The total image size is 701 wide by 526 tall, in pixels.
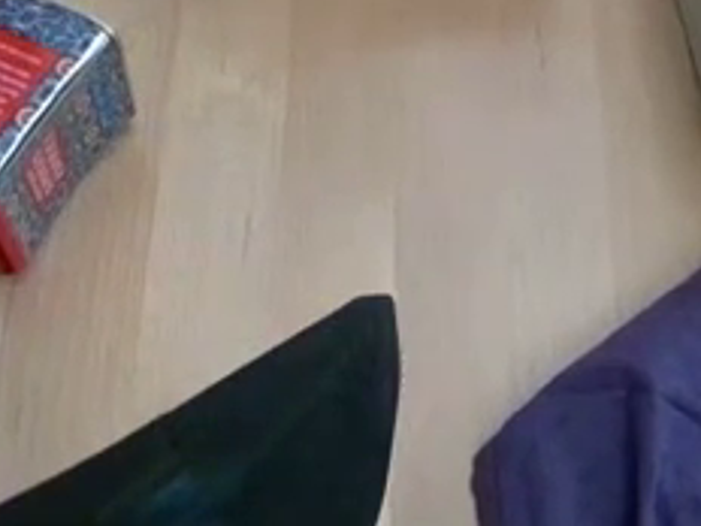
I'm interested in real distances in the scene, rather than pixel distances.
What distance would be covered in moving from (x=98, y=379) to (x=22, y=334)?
1.29 inches

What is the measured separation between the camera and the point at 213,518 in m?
0.070

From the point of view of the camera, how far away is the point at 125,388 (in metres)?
0.385

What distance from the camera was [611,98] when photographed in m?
0.444

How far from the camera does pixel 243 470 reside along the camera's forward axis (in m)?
0.074

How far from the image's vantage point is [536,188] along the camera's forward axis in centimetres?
42.4

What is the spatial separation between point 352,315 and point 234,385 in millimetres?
18

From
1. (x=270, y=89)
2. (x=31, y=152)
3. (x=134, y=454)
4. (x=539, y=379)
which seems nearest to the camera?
(x=134, y=454)

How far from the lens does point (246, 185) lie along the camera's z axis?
16.48 inches

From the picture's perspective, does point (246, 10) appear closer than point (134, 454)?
No

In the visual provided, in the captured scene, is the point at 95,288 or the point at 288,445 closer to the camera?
the point at 288,445

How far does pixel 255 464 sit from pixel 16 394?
327mm

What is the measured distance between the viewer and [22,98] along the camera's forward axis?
353mm

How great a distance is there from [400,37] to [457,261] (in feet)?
0.374

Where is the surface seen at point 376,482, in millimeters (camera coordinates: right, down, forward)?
(3, 22, 102)

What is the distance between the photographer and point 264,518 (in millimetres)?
77

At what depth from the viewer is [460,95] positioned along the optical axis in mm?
441

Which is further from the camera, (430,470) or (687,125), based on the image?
(687,125)

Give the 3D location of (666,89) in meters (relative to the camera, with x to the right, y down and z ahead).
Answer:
(0.151, -0.083, 0.447)

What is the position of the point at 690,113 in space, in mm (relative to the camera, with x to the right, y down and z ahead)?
(161, -71, 442)

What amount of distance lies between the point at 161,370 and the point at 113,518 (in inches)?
12.81

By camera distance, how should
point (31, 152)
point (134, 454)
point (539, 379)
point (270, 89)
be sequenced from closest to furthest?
point (134, 454)
point (31, 152)
point (539, 379)
point (270, 89)
